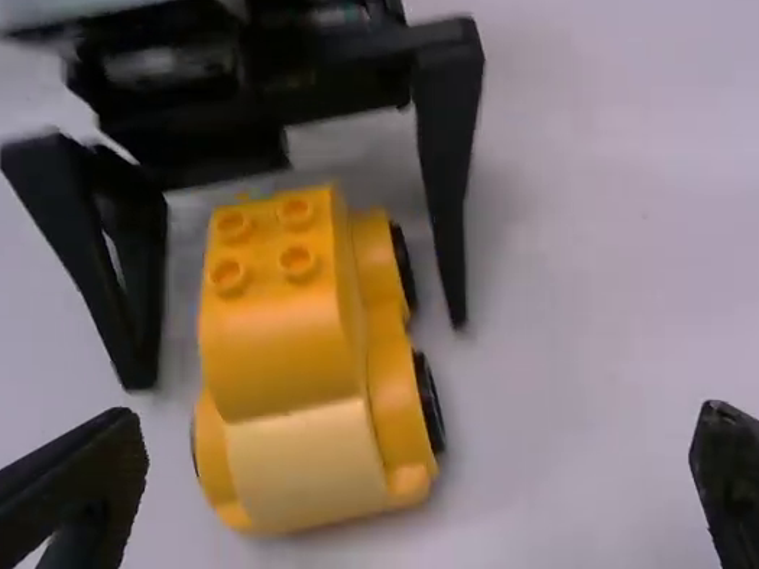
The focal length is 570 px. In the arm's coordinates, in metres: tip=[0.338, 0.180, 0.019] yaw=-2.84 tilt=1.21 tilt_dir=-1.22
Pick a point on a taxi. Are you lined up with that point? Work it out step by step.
Taxi: pixel (297, 325)
Where the gripper would land if lowered straight down: (452, 537)
Offset right in the picture ≈ -0.027 m
Offset up in the picture ≈ 0.029 m
Picture right, in the arm's axes = (cos(yaw), sin(yaw)) = (cos(-2.84), sin(-2.84)) = (-0.955, -0.297)
Picture up, in the arm's axes = (-sin(yaw), cos(yaw)) = (0.297, -0.955)
Move = offset right * picture right + offset up * picture up = -0.027 * (-0.955, -0.297) + 0.029 * (0.297, -0.955) = (0.034, -0.020) m
Target = tip + move = (0.338, 0.180) + (0.034, -0.020) = (0.372, 0.160) m
Distance to move = sqrt(0.034^2 + (-0.020)^2) = 0.039 m
Lined up (within 0.02 m)? 0.039 >= 0.02, so no
